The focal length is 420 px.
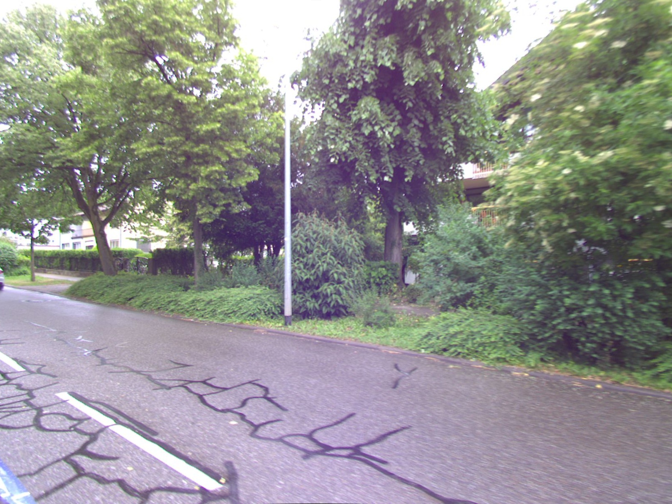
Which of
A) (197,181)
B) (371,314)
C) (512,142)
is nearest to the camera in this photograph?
(512,142)

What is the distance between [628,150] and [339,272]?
6459 mm

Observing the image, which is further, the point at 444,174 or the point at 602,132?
the point at 444,174

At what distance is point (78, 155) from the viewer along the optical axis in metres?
12.7

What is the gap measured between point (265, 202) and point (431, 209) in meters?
6.77

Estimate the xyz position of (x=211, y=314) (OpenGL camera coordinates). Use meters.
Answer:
(-3.28, -1.62, -10.95)

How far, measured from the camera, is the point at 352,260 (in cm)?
1074

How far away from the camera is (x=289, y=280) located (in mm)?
9821

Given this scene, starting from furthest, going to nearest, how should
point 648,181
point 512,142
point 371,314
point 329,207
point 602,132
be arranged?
point 329,207 > point 371,314 > point 512,142 > point 602,132 > point 648,181

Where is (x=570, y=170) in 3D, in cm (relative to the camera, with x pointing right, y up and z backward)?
(286, 97, -525)

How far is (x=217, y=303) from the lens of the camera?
1116 cm

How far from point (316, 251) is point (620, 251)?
20.6 ft

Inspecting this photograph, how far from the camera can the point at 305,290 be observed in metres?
10.8

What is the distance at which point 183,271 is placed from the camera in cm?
2096

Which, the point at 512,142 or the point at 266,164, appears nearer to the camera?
the point at 512,142

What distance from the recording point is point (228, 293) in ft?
38.0

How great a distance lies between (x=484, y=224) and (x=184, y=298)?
28.0ft

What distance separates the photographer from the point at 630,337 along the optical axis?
19.4 feet

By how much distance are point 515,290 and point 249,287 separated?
318 inches

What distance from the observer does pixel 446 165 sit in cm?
1407

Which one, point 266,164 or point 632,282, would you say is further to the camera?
point 266,164

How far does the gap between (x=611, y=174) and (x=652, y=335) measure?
7.11 ft

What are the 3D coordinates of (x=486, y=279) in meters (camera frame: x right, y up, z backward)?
(2.78, -0.49, -7.87)
